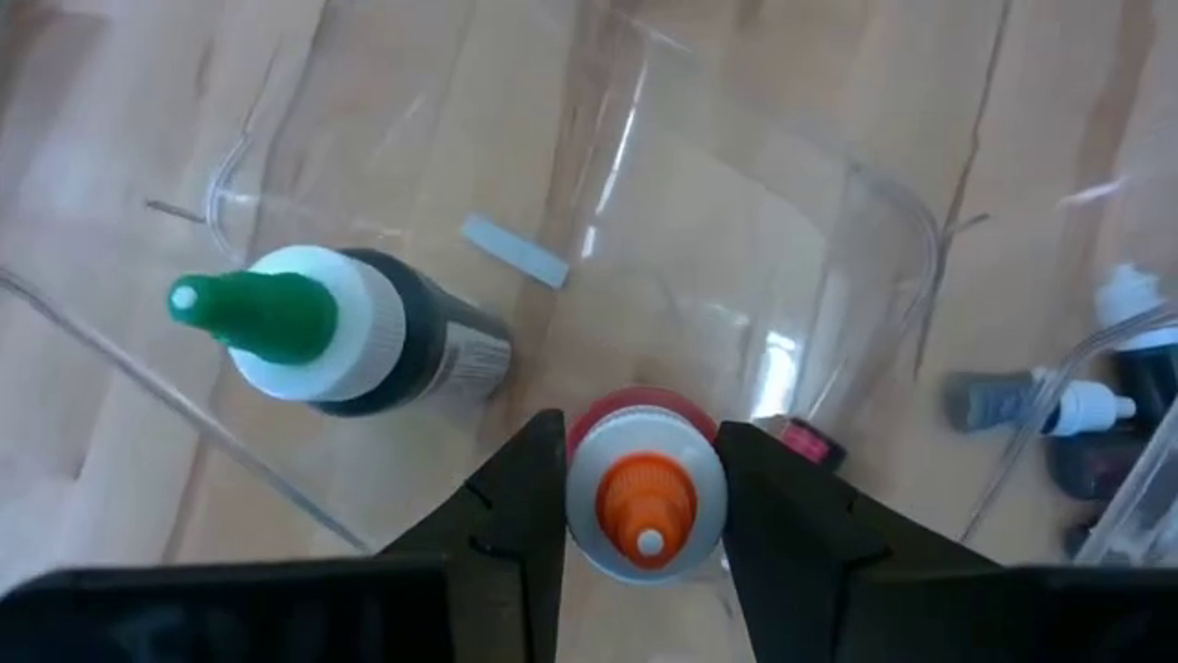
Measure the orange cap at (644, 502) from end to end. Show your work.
Actual span: about 1.5 cm
Endpoints: (610, 468), (684, 542)
Apparent span = sqrt((684 - 610)^2 + (542 - 468)^2) = 105 px
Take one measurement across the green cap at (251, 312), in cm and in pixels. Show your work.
Actual span: about 1.1 cm
Endpoints: (250, 353), (253, 274)
Apparent span = sqrt((253 - 250)^2 + (353 - 274)^2) = 79 px
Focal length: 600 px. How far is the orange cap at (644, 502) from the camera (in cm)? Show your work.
Distance = focal length * actual span / apparent span = 600 * 1.5 / 105 = 8.6 cm
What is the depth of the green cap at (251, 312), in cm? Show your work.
Distance = focal length * actual span / apparent span = 600 * 1.1 / 79 = 8.4 cm
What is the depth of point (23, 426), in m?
0.206
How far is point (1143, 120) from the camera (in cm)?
18.7
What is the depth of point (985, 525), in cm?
18.1
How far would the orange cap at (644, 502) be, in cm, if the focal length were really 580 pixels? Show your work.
Distance = focal length * actual span / apparent span = 580 * 1.5 / 105 = 8.3 cm
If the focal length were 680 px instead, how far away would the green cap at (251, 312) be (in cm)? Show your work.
Distance = focal length * actual span / apparent span = 680 * 1.1 / 79 = 9.5 cm
